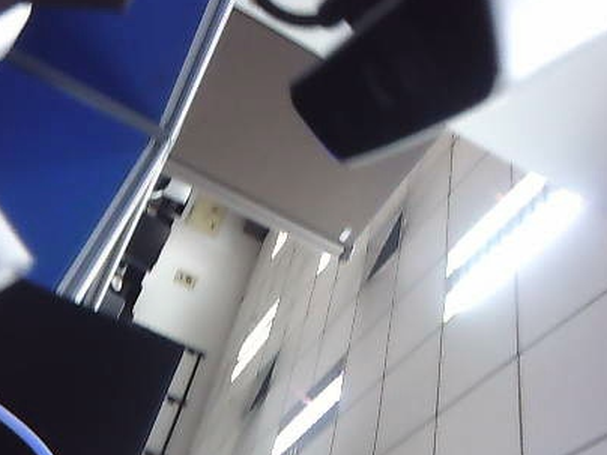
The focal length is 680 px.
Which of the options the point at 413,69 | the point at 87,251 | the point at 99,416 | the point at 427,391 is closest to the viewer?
the point at 413,69

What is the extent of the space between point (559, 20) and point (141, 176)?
792 mm

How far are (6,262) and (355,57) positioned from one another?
67 millimetres

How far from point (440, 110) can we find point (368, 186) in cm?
275.4

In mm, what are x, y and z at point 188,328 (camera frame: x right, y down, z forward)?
(-1163, 1018, 6828)

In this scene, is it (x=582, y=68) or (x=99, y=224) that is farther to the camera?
(x=582, y=68)

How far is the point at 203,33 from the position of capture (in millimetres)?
810

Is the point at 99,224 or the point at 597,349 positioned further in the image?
the point at 597,349

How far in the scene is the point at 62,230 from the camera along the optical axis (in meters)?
0.748

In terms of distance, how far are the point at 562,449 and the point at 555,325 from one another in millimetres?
668

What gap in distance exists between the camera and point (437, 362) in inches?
161.04

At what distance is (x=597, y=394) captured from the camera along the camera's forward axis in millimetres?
2848

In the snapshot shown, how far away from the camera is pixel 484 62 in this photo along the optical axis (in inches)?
4.01

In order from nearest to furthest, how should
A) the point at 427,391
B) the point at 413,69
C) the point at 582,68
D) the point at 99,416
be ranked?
1. the point at 413,69
2. the point at 99,416
3. the point at 582,68
4. the point at 427,391

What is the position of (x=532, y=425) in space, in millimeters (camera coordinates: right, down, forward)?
(1047, 907, 3099)

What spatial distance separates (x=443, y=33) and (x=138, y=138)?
820 millimetres

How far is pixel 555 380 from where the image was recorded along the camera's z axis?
3.118 m

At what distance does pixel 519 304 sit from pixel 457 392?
59.4cm

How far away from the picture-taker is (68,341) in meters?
0.456

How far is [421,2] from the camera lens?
0.337 feet

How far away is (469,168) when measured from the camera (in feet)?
16.580

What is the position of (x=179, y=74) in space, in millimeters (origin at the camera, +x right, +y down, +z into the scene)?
(-152, -187, 849)

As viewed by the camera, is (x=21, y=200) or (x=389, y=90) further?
(x=21, y=200)
